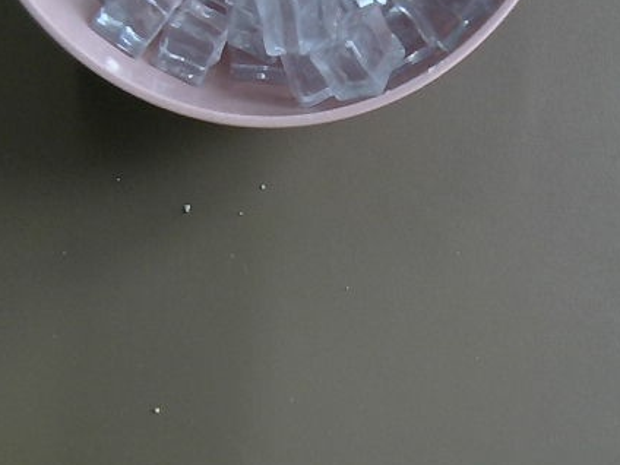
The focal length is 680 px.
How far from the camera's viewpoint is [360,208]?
320 mm

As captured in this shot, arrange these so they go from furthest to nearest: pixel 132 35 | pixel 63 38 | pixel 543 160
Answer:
pixel 543 160 → pixel 132 35 → pixel 63 38

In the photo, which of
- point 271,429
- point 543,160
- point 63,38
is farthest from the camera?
point 271,429

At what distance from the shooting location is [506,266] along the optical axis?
1.033ft

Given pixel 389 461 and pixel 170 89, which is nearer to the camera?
pixel 170 89

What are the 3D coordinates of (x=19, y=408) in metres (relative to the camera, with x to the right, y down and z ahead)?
(-0.143, 0.087, 0.345)

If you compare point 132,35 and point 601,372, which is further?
point 601,372

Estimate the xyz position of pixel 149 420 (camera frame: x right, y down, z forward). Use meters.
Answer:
(-0.078, 0.093, 0.339)

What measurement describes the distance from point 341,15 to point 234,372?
179 mm

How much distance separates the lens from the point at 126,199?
1.087ft

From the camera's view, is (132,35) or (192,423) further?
(192,423)

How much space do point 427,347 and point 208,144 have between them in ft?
0.467

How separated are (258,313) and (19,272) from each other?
0.117 metres

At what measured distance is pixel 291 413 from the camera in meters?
0.332

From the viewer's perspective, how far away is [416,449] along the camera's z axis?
1.072 ft

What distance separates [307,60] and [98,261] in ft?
0.493

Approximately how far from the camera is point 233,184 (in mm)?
325

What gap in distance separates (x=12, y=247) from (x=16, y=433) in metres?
0.093

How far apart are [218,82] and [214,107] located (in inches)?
1.87

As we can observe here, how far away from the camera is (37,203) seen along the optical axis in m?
0.336

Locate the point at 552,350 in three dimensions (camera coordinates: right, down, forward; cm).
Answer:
(11.6, 5.7, 31.6)

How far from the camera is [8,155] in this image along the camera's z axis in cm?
33.5

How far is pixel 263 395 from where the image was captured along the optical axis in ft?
1.091
